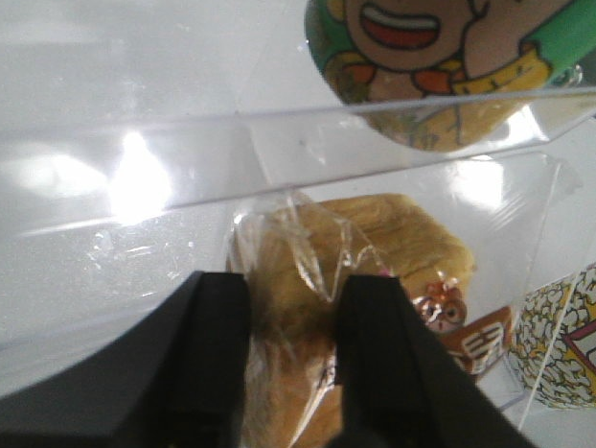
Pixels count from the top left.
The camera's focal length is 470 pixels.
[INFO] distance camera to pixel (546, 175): 49.4 centimeters
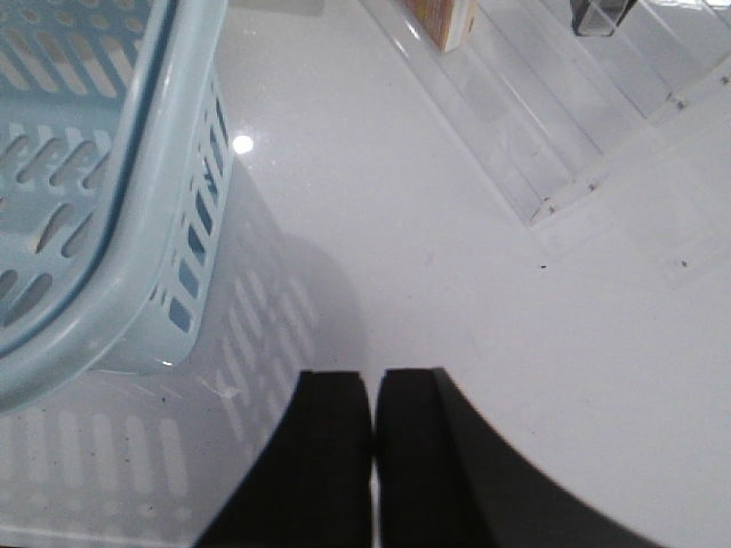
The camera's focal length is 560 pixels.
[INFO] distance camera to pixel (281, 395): 32.8 centimeters
